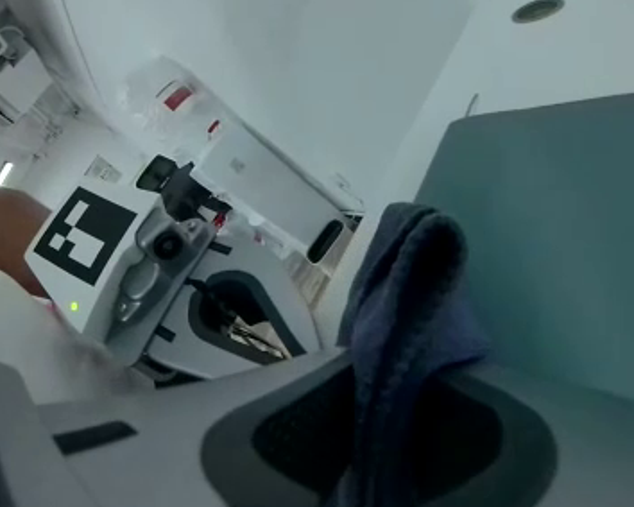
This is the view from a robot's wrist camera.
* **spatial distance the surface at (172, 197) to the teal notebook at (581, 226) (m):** 2.16
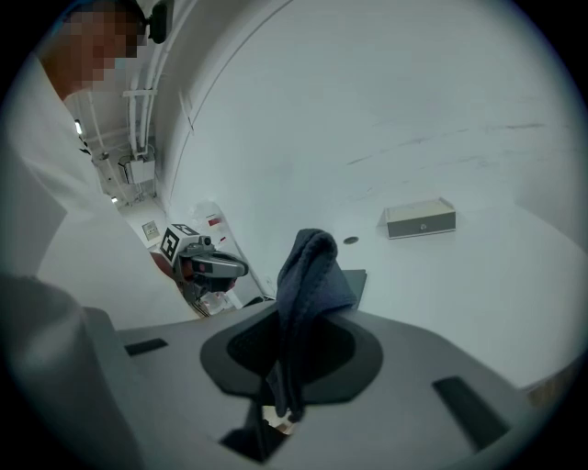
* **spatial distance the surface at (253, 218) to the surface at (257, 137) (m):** 0.54
